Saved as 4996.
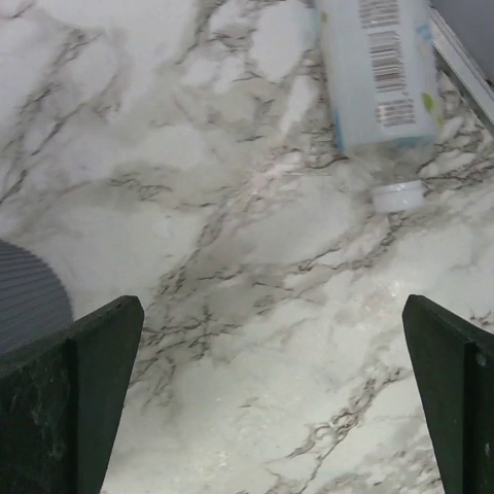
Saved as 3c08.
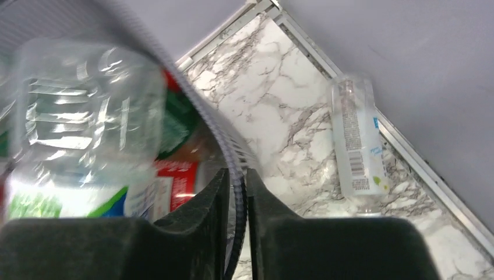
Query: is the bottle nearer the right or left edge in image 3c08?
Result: right
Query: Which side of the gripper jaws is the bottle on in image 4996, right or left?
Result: right
